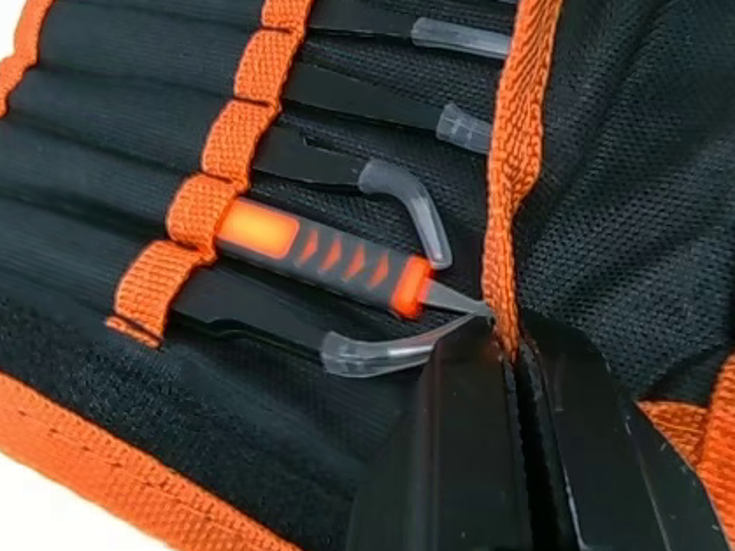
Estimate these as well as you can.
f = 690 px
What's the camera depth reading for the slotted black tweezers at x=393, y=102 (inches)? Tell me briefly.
The depth is 4.8 in.
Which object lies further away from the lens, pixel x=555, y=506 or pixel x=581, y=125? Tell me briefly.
Pixel x=581, y=125, it's more distant.
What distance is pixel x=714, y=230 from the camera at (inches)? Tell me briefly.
About 3.8 in.
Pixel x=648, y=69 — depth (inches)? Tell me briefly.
Roughly 4.2 in from the viewpoint.
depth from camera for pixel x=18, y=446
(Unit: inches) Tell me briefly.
About 4.6 in.
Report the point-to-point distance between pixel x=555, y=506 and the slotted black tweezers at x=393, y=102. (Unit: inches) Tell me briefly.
Best guess: 3.2 in.
